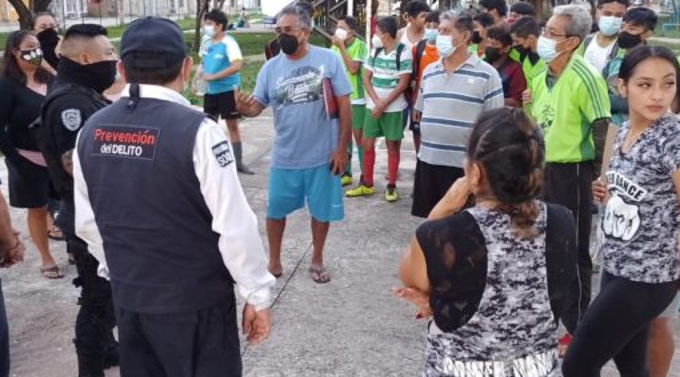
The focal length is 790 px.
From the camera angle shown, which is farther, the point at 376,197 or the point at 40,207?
the point at 376,197

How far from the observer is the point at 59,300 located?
16.1 ft

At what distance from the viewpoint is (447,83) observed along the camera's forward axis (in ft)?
16.2

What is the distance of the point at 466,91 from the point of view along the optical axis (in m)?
4.89

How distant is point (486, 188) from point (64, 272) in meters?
4.08

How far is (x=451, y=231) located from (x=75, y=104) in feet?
6.63

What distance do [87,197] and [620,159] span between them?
1.90 meters

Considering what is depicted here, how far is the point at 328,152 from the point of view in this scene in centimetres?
508

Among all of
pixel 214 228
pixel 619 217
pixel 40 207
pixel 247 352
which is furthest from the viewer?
pixel 40 207

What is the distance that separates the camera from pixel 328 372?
13.1 ft

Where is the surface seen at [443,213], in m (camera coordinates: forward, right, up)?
(2.27, 0.29, -0.07)

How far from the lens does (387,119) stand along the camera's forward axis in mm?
7334

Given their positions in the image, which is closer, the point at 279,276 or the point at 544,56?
the point at 544,56

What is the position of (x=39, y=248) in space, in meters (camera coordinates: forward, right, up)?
(5.28, -2.04, -0.41)

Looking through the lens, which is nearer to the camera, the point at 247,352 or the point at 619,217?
the point at 619,217

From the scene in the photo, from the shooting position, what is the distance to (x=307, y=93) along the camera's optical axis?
5.00 meters

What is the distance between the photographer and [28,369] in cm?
400

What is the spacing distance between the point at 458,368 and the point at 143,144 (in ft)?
3.67

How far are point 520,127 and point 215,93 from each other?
21.1ft

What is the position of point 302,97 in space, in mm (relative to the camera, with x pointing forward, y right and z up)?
(5002, -241, 569)

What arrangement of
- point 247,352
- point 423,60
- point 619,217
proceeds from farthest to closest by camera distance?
point 423,60 > point 247,352 > point 619,217

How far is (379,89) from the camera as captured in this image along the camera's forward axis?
7.45 metres

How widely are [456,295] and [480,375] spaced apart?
23 centimetres
